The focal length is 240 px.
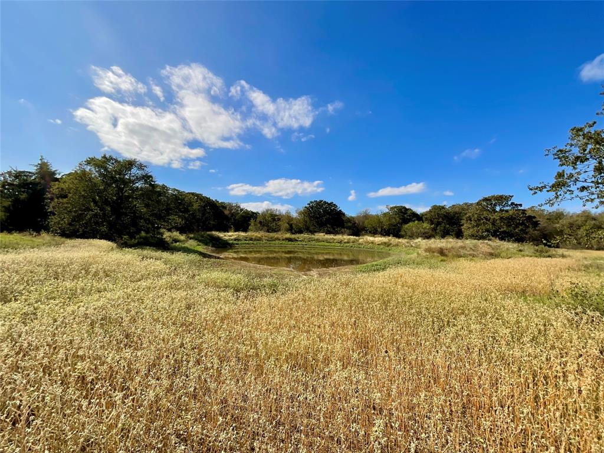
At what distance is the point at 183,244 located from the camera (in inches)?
1236

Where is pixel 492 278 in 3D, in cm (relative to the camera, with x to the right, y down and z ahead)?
(851, 233, 1066)

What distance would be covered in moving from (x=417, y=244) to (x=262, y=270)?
99.9 feet

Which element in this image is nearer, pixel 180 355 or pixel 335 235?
pixel 180 355

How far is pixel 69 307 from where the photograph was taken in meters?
5.02

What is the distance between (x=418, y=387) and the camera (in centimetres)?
354

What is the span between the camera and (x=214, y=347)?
13.6 ft

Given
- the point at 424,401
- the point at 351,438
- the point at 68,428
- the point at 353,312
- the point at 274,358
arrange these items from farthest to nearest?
the point at 353,312 → the point at 274,358 → the point at 424,401 → the point at 351,438 → the point at 68,428

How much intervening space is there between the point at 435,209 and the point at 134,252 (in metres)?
65.0

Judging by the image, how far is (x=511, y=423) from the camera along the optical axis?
271 cm

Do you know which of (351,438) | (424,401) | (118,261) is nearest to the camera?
(351,438)

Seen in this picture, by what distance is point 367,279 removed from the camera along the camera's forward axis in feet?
36.3

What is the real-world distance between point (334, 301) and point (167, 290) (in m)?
5.22

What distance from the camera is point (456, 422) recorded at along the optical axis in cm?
290

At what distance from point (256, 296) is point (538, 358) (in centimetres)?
693

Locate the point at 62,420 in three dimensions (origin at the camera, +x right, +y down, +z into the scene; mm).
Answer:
(-2358, 1906, 2350)

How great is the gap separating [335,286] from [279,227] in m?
55.3

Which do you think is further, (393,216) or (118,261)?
(393,216)

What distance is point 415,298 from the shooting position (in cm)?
771

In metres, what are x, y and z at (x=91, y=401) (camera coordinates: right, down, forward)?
(-2.64, 2.19, 2.99)

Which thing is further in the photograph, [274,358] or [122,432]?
[274,358]

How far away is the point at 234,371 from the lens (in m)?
3.61

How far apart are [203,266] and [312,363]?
42.4 ft
